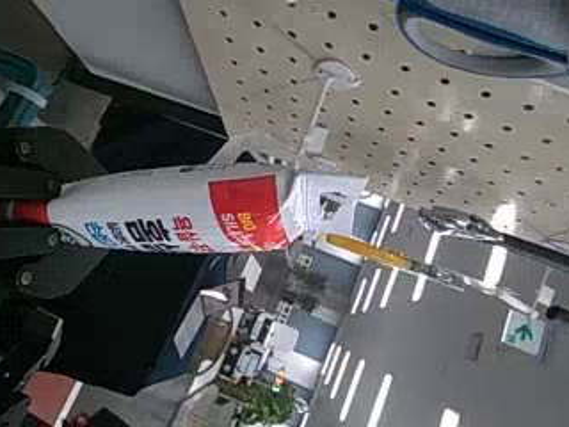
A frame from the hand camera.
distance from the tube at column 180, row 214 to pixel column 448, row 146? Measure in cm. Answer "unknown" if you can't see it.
31.0
